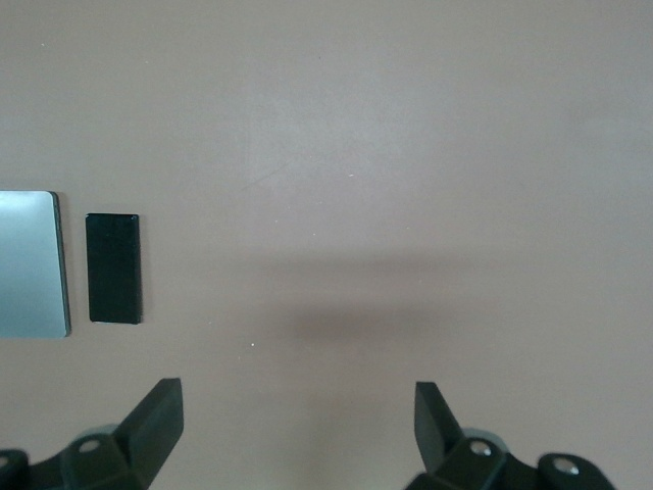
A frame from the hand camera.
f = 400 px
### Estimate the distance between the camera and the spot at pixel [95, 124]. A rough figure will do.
Approx. 0.53 metres.

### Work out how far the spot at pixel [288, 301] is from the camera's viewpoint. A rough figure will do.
Approx. 0.56 metres.

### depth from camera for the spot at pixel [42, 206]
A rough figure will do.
Approx. 0.54 metres.

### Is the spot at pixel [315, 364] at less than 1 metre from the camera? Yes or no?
Yes.

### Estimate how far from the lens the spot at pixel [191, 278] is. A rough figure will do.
Approx. 0.56 metres.

